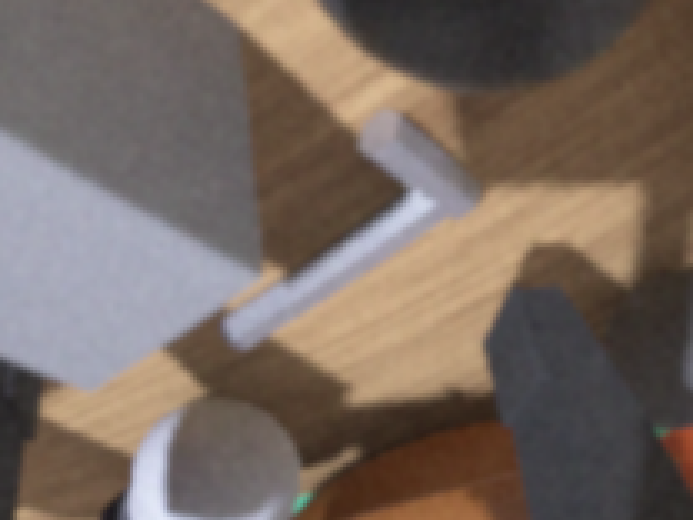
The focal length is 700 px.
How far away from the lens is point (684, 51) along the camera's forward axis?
118 millimetres

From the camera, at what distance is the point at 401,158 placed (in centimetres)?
11.4

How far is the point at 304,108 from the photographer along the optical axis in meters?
0.113

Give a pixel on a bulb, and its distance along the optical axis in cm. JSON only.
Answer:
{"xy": [204, 488], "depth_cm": 15.4}

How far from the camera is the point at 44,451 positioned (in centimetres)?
20.1

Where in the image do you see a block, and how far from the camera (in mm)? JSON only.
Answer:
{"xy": [38, 145], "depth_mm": 53}

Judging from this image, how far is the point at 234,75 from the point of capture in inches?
3.46

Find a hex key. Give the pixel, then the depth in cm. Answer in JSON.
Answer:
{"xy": [364, 235], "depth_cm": 13.2}

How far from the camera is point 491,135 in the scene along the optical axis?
0.125 meters
